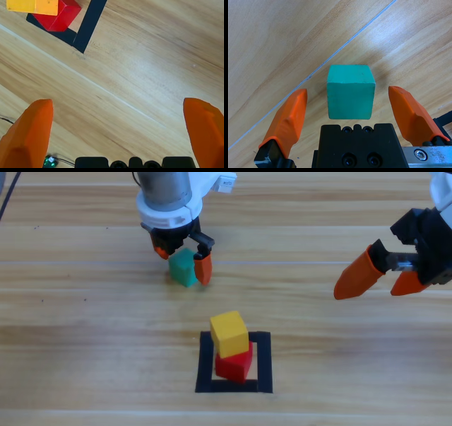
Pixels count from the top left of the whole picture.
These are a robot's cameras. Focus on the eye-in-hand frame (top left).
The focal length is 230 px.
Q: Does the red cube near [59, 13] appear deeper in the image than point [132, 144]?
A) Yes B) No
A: B
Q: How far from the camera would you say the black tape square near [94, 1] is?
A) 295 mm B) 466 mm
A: A
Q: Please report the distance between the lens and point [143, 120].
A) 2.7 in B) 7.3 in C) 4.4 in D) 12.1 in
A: D
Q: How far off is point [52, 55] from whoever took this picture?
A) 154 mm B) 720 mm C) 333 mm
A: C
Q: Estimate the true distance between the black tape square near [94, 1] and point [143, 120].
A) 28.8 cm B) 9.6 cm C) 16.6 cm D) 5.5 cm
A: C
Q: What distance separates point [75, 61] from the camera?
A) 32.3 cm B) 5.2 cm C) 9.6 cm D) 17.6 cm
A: A
